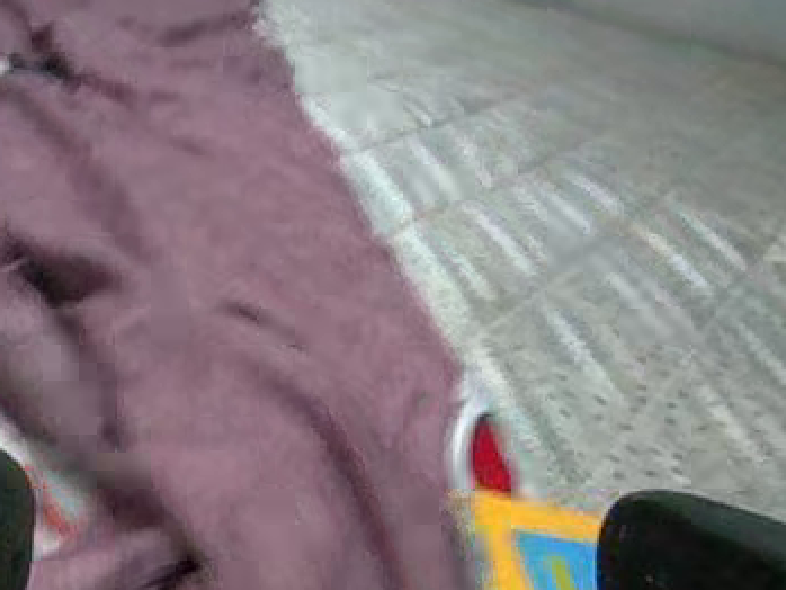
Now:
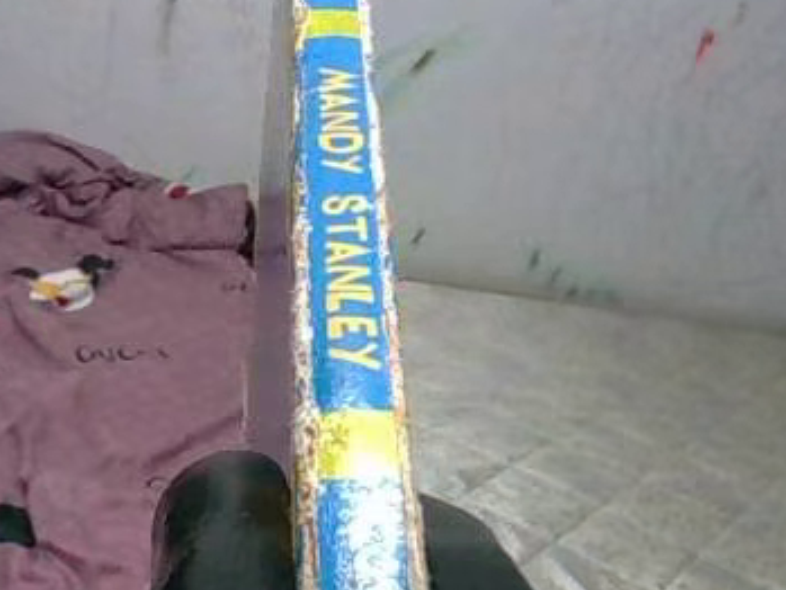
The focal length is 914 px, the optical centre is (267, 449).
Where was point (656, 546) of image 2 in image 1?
[649, 165]
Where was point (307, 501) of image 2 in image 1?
moved
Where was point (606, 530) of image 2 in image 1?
[603, 150]
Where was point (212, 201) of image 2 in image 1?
out of view
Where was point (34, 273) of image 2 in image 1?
out of view
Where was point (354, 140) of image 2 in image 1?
out of view
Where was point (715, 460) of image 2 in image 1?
[681, 119]
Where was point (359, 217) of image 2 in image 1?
moved
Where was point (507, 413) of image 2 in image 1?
[489, 65]
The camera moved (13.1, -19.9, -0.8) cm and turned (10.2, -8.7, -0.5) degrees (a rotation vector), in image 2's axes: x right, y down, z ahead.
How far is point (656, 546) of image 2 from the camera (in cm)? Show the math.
In image 1: (649, 165)
Lens distortion: small
Corrected for the turn = (649, 165) rotated by (-10.2, 8.7, 0.5) degrees = (807, 325)
Shift in y = 325 - 546 = -221 px
Pixels from centre = 325 - 449 = -124 px
Depth = (focal length * move down - pixels from centre * move ahead) / shift = (914 * (-19.9) - (-124) * (-0.8)) / (-221) = (-18188.6 - 99.2) / (-221) = -18287.8 / (-221) = 82.8 cm
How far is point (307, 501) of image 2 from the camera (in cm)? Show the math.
In image 1: it moved, so can't triangulate
Depth ≈ 7.1 cm
